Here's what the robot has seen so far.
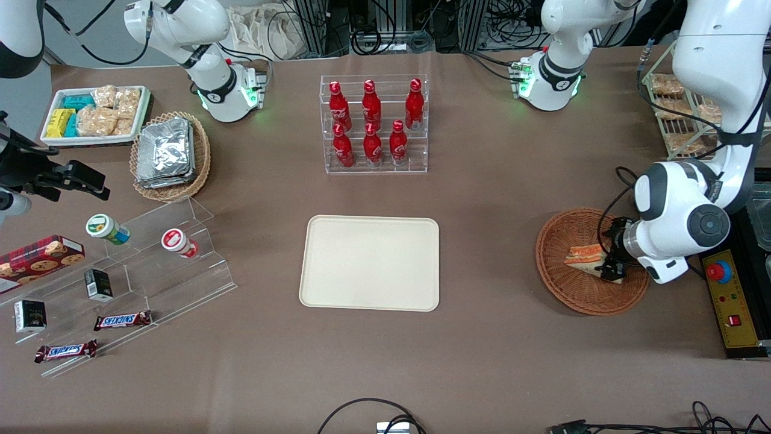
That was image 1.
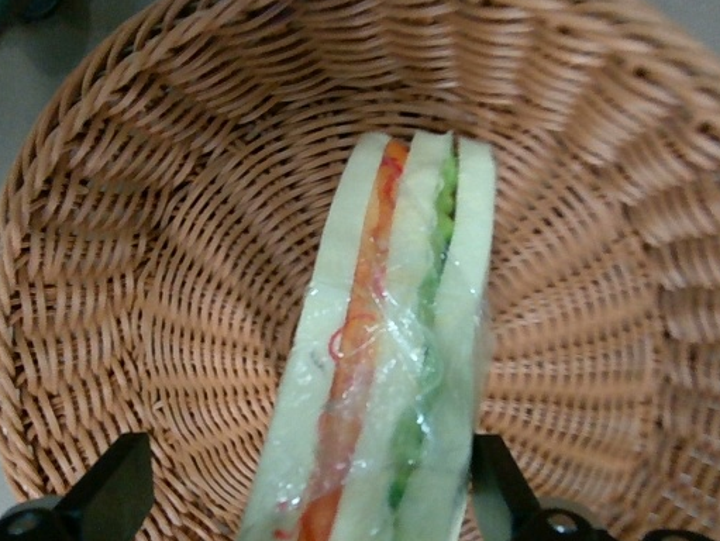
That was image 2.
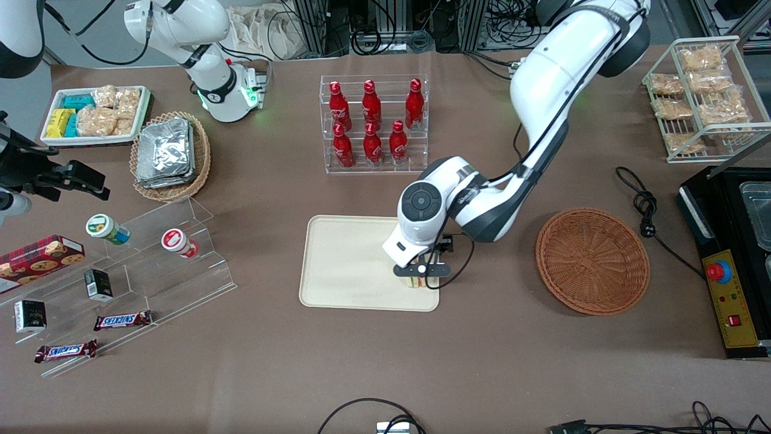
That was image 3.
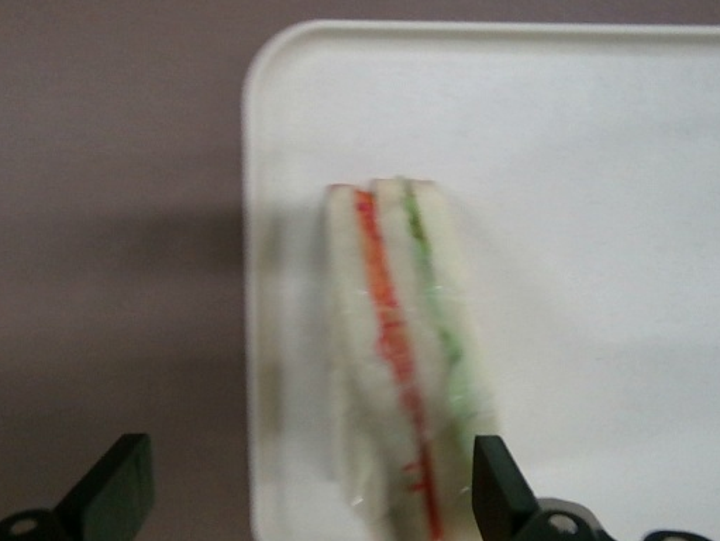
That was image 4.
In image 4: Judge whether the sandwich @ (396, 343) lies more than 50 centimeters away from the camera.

nope

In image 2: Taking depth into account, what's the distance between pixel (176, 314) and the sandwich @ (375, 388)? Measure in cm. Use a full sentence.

Measured point to point, pixel (176, 314) and the sandwich @ (375, 388) are 12.2 centimeters apart.

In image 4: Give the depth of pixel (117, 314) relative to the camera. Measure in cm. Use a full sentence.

The depth at pixel (117, 314) is 26.5 centimeters.

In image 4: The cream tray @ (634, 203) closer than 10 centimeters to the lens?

nope

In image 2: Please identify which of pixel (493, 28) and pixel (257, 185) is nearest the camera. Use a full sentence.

Looking at pixel (493, 28) and pixel (257, 185), what sits nearer the lens is pixel (493, 28).

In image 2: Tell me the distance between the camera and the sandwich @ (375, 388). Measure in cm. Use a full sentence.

Seen from the camera, the sandwich @ (375, 388) lies at a depth of 14.2 centimeters.

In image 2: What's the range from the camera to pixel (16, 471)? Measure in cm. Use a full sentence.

The distance from the camera to pixel (16, 471) is 21.1 centimeters.

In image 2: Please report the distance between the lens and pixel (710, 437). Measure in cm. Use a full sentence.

The camera is separated from pixel (710, 437) by 19.0 centimeters.

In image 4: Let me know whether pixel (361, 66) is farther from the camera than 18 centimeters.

yep

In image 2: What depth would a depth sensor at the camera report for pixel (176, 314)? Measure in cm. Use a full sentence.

Pixel (176, 314) sits 23.2 centimeters from the camera.

